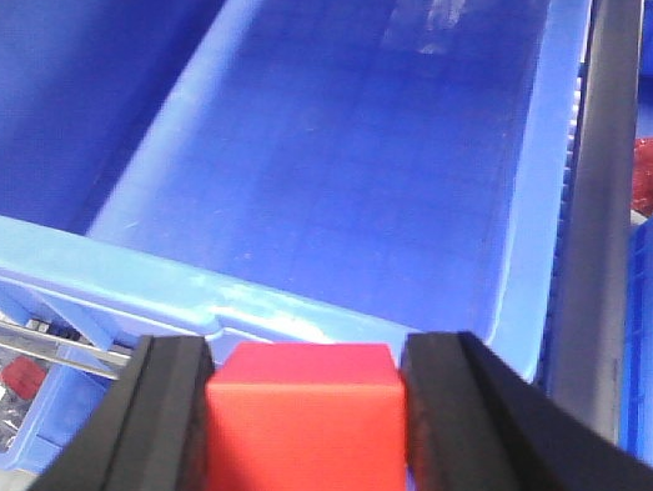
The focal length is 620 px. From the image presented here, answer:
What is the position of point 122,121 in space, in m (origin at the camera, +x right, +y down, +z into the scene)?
(-0.173, -0.105, 0.516)

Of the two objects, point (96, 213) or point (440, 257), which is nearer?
point (440, 257)

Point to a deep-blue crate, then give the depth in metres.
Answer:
(279, 304), 0.234 metres

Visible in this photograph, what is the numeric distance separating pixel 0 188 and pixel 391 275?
268mm

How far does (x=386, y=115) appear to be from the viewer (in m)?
0.501

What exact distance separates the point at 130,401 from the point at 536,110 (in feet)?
0.745

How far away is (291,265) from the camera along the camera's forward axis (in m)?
0.440

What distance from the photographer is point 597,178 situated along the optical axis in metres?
0.418

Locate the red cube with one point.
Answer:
(305, 435)

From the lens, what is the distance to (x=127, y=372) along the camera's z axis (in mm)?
98

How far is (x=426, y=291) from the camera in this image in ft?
1.373

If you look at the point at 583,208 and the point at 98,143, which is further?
the point at 98,143

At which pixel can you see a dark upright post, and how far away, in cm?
[596, 178], 41.8 cm

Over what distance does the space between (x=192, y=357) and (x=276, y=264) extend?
1.114ft

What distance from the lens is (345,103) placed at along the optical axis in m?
0.514

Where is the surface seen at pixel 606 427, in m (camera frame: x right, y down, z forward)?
(0.148, 0.096, 0.343)

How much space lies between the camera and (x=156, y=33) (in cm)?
54.1

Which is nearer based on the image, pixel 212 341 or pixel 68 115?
pixel 212 341

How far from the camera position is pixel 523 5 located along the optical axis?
54.4cm

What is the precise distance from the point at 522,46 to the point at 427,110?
10.4 centimetres
